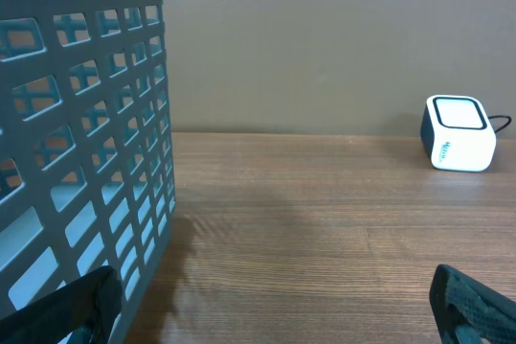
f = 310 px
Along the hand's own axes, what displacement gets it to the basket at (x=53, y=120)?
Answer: Left by 9.8 centimeters / up by 3.3 centimeters / forward by 6.1 centimeters.
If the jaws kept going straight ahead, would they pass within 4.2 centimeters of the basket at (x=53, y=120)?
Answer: Nope.
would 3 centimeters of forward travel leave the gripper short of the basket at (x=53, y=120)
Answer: Yep.
